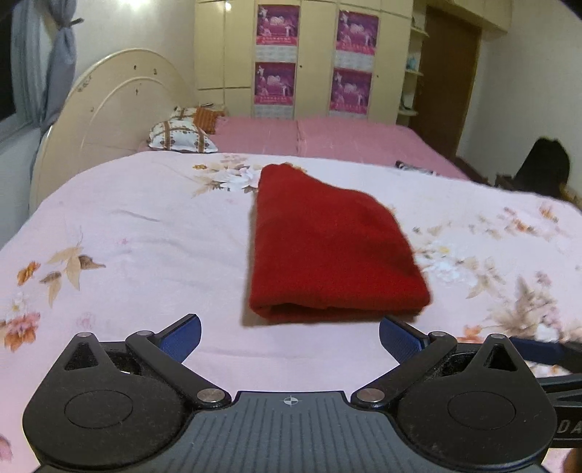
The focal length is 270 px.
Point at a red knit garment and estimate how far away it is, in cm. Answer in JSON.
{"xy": [334, 255], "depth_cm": 32.1}
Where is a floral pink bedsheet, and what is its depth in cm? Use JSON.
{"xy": [142, 242], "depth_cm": 37.7}
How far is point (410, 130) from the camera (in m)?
1.990
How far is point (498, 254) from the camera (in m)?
0.421
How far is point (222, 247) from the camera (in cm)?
38.6
